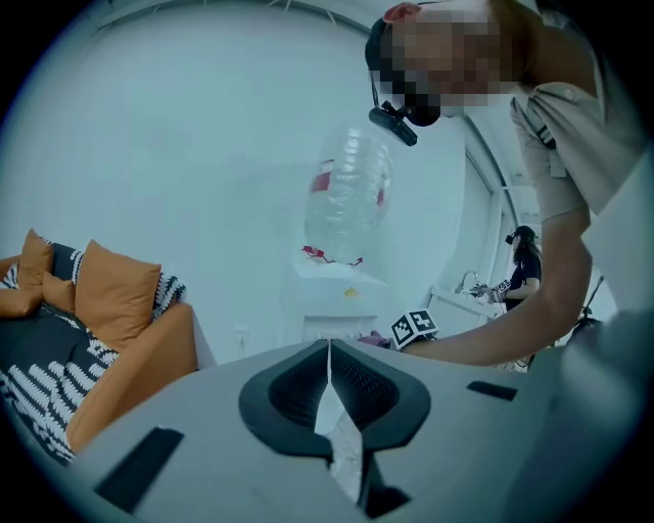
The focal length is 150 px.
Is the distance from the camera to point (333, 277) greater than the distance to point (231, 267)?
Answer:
no
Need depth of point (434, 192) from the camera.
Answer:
100.9 cm
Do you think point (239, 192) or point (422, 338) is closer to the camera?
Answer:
point (422, 338)
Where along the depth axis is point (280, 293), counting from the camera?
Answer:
71.8 cm
